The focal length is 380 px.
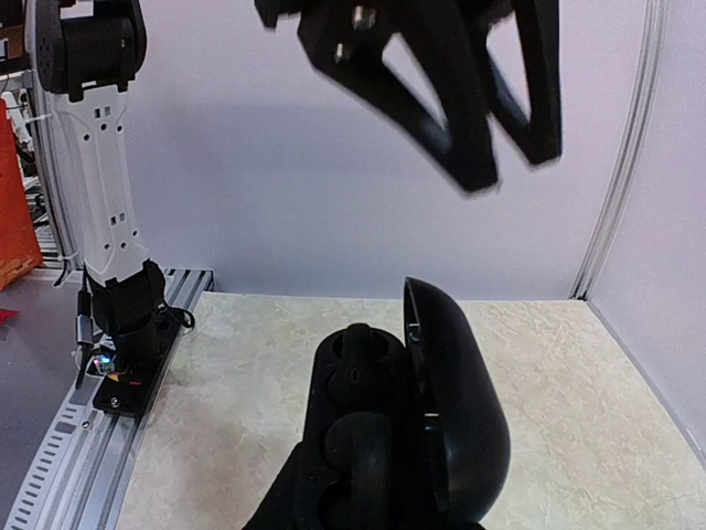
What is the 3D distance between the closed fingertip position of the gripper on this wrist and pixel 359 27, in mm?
129

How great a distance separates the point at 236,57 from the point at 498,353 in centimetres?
57.0

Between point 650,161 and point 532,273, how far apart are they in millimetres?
313

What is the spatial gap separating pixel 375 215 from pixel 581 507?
0.503 m

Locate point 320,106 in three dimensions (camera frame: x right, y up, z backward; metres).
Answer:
(-0.049, 0.227, -0.512)

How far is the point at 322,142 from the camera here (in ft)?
1.771

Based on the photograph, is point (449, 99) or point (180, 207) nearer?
point (449, 99)

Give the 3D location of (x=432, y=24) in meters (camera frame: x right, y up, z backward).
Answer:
(0.020, 0.061, -0.081)

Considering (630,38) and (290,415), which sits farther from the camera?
(630,38)

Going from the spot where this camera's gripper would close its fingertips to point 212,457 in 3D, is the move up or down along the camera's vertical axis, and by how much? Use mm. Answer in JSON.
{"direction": "down", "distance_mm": 147}

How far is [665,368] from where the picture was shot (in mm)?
451

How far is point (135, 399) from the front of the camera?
0.369 m

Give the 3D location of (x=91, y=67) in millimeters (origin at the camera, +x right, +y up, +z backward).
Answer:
(-216, 160, -227)

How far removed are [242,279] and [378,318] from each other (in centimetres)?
26.1

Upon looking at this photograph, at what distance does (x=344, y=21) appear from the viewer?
0.344 feet

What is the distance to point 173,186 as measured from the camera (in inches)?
22.13

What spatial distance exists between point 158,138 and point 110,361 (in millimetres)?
351

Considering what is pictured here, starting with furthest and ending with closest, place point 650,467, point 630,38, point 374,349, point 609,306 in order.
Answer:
point 609,306 → point 630,38 → point 650,467 → point 374,349

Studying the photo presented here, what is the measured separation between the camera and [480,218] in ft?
2.004

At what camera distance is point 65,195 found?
53.2 cm

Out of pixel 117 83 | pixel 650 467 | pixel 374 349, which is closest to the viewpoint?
pixel 374 349

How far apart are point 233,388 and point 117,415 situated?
0.487 feet

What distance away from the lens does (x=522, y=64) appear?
1.578 feet

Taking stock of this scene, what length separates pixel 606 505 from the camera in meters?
0.292

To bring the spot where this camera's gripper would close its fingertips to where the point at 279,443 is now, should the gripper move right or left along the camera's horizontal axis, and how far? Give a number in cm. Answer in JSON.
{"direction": "left", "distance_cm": 8.1}

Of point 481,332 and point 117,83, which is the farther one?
point 481,332

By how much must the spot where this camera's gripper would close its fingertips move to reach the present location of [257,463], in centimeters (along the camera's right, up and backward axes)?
(-10.0, -15.0, -24.6)
